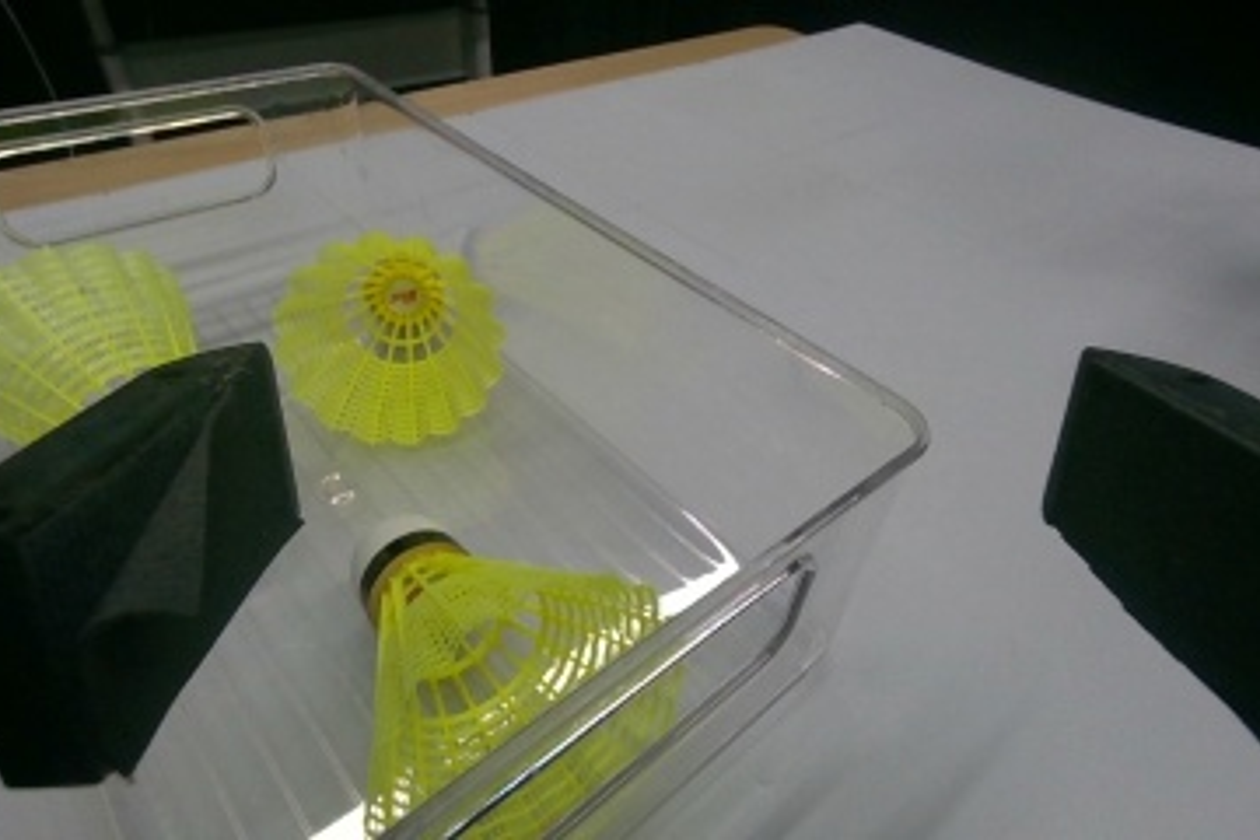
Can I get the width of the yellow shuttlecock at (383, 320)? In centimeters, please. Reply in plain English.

The estimated width of the yellow shuttlecock at (383, 320) is 6.6 cm.

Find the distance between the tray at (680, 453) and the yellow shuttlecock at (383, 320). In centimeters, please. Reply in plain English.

The Euclidean distance from the tray at (680, 453) to the yellow shuttlecock at (383, 320) measures 10.5 cm.

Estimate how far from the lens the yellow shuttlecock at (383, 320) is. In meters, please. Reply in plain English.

The z-distance from the camera to the yellow shuttlecock at (383, 320) is 0.244 m.

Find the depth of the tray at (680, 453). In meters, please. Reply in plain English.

From the lens, the tray at (680, 453) is about 0.220 m away.

